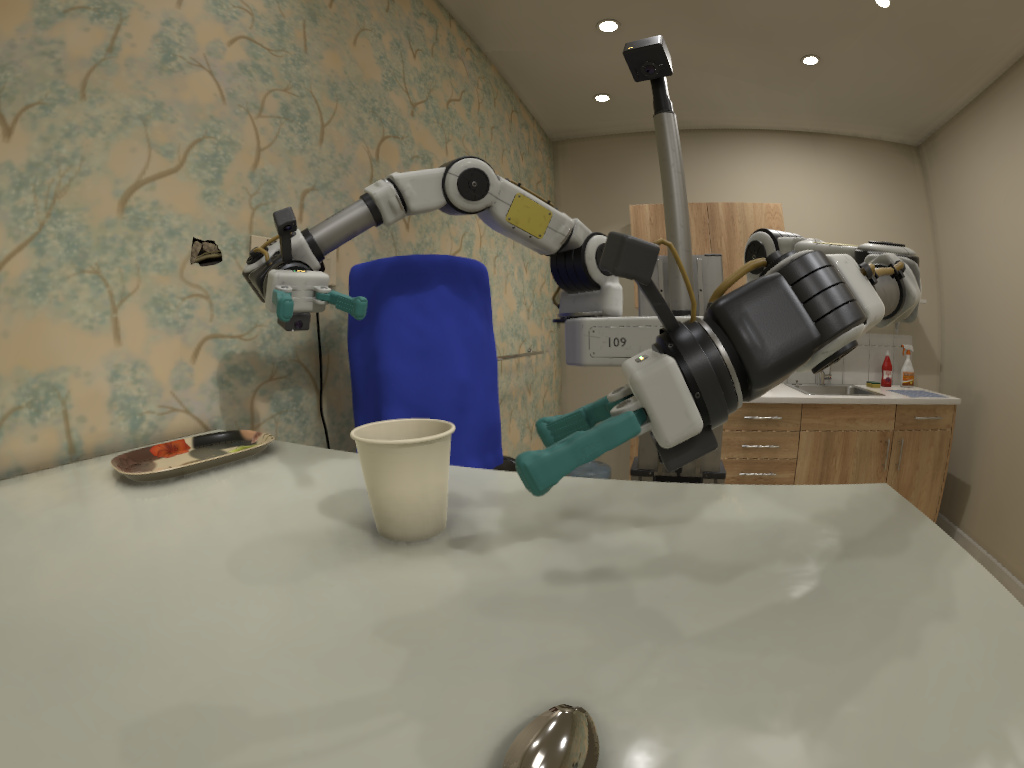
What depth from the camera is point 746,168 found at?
2.193 metres

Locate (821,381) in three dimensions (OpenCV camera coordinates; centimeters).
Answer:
(189.2, -1.5, 211.1)

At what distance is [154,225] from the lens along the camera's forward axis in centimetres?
48.2

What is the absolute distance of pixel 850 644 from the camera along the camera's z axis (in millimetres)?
122

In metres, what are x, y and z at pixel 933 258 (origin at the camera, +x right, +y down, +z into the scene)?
(2.831, -0.843, 1.741)

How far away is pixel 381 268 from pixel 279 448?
0.362 metres

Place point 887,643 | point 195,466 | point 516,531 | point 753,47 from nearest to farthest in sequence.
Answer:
point 887,643
point 516,531
point 195,466
point 753,47

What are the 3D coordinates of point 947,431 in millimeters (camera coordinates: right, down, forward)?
(2379, 259, 1424)

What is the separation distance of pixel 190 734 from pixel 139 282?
674mm

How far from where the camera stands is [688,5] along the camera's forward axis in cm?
113.2

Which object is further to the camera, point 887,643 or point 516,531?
point 516,531

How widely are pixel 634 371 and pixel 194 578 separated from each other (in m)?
0.293

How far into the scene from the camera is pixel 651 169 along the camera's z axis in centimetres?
242.6

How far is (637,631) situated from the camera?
16.9 cm

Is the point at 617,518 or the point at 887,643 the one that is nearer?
the point at 887,643

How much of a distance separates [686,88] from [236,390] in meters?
2.479

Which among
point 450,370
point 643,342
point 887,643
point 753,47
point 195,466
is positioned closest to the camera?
point 887,643

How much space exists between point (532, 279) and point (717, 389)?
211.2 centimetres

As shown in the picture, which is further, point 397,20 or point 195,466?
point 397,20

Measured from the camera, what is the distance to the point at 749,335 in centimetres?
20.8

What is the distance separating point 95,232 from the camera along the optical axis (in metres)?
0.383

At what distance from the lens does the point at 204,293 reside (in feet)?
1.954

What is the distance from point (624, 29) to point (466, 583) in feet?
6.891
